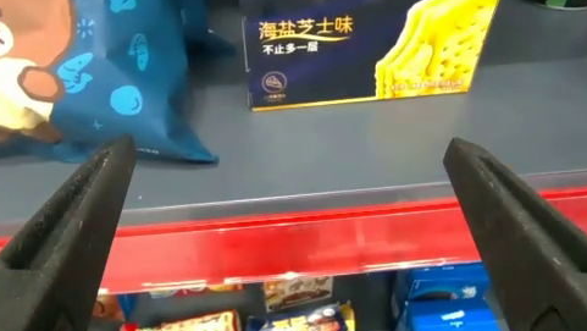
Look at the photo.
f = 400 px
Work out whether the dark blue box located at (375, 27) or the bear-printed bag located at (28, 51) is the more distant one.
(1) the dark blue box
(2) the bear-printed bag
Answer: 1
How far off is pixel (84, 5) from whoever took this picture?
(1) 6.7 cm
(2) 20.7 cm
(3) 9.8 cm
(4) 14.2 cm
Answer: 2
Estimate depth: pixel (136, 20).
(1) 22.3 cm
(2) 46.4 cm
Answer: 1
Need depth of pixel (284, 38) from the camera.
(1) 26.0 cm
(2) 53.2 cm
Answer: 1
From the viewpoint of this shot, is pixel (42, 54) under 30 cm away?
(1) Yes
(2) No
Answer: 1
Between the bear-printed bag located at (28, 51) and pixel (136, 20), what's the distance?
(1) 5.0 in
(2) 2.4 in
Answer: 2
